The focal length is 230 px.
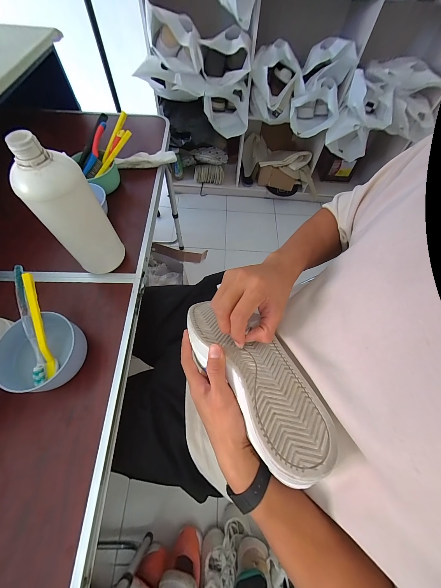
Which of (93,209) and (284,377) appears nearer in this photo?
(284,377)

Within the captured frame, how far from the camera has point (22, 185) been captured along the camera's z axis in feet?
0.911

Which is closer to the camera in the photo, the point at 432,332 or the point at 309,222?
the point at 432,332

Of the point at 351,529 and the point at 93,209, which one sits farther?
the point at 93,209

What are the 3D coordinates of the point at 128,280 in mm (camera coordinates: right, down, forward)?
(-175, -27, 441)

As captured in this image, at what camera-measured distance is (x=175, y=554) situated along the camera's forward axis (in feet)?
2.112

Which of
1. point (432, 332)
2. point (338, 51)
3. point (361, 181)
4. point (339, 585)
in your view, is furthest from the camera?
point (361, 181)

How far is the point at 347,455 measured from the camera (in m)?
0.244

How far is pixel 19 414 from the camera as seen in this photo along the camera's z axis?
13.26 inches

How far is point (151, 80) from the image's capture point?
0.829 meters

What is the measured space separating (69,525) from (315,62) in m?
1.369

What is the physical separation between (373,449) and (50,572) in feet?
1.211

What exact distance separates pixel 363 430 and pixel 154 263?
0.817m

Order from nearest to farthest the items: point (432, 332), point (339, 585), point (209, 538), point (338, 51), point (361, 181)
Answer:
point (432, 332)
point (339, 585)
point (209, 538)
point (338, 51)
point (361, 181)

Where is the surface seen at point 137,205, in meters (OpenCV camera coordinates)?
(-0.206, -0.220, 0.566)

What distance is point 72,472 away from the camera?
309mm

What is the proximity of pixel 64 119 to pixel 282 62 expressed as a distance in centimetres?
80.0

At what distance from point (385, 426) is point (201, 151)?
4.427ft

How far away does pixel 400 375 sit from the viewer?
0.619 ft

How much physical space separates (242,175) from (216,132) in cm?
29.3

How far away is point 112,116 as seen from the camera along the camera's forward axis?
2.205 ft

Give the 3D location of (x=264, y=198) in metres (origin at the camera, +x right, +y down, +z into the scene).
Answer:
(0.262, -0.576, 1.388)

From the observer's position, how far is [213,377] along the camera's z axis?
0.266 metres
